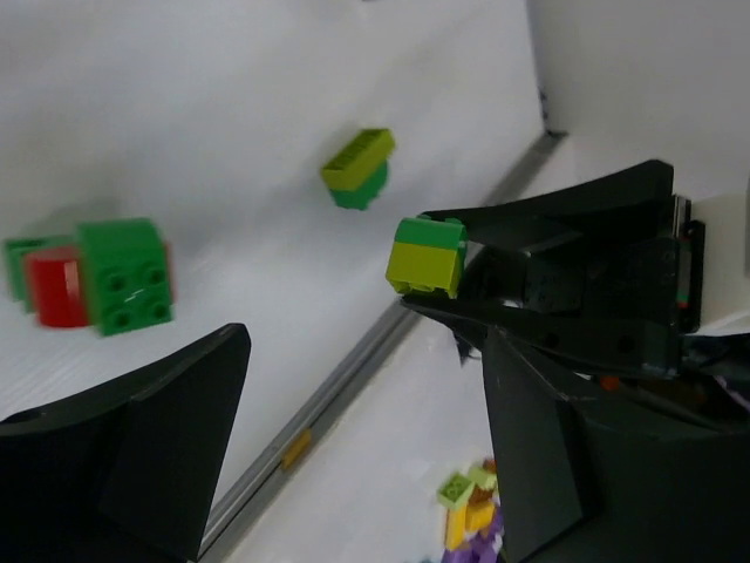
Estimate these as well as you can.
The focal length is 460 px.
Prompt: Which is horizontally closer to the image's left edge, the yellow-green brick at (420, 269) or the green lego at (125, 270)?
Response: the green lego

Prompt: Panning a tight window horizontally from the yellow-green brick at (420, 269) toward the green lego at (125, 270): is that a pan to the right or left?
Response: left

